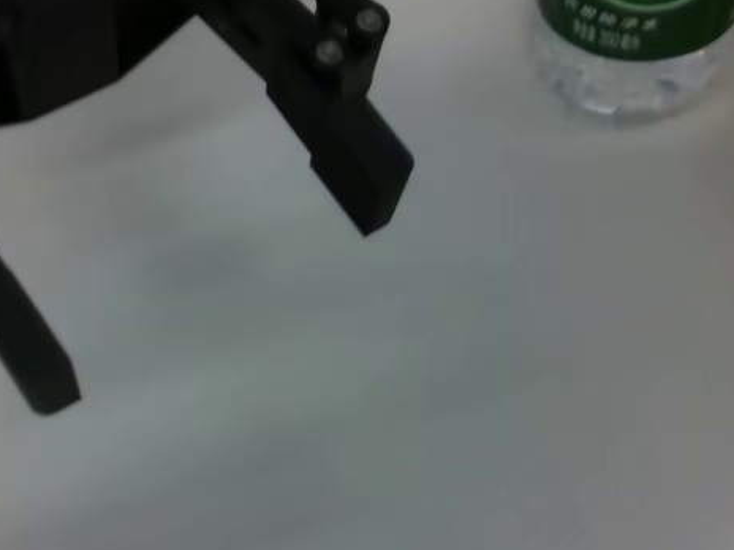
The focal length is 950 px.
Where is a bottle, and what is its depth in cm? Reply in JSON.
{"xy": [627, 54], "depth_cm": 27.8}
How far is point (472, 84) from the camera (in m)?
0.321
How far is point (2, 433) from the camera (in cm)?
28.9
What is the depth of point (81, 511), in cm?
27.3
